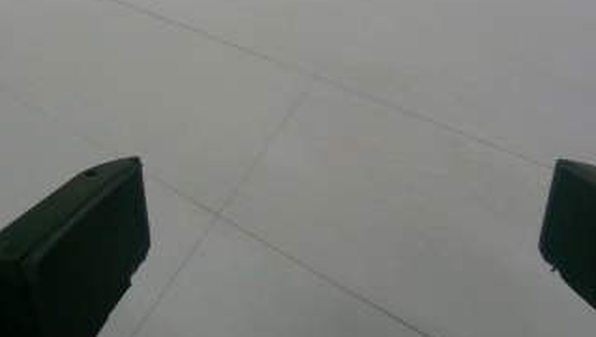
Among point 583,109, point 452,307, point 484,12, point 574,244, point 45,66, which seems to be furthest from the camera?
point 45,66

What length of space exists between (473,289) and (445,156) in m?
0.062

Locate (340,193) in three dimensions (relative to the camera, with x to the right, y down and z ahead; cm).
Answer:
(2.0, 1.2, 19.4)

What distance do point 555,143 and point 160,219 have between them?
0.632 feet

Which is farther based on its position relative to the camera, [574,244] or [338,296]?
[338,296]

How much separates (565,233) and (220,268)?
14.0 cm

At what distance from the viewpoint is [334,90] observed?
0.725 feet

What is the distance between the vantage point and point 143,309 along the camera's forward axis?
18.2 cm

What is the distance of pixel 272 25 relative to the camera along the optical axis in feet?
0.818

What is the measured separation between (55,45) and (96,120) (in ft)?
0.255

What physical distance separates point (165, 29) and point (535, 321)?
0.254 m

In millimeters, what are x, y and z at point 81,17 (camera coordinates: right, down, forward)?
(-149, -104, 277)

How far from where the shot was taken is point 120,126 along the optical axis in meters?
0.230

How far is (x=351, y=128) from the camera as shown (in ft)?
0.685

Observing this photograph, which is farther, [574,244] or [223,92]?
[223,92]

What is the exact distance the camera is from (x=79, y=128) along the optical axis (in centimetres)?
23.4

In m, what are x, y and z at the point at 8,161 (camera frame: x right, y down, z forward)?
(-0.163, -0.004, 0.230)

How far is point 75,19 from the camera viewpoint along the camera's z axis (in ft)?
0.907

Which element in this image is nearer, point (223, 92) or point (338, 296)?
point (338, 296)

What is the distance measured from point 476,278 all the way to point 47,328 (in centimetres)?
15.5

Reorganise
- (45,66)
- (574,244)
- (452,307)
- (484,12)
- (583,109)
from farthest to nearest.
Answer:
(45,66), (484,12), (583,109), (452,307), (574,244)

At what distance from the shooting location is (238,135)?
21.7cm

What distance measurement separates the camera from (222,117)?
0.223m
